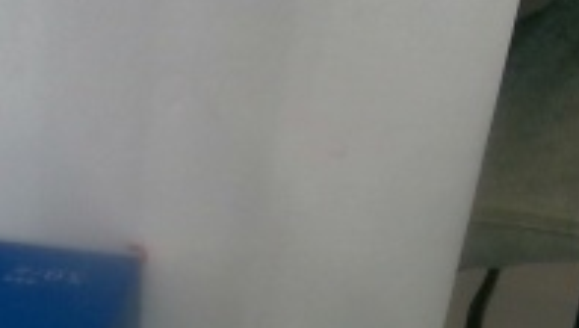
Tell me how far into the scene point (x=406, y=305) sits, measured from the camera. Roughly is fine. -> Approx. 12 inches.
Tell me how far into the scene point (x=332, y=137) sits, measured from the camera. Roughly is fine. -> Approx. 11 inches.
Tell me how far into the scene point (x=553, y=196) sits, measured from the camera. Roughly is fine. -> Approx. 17 inches.
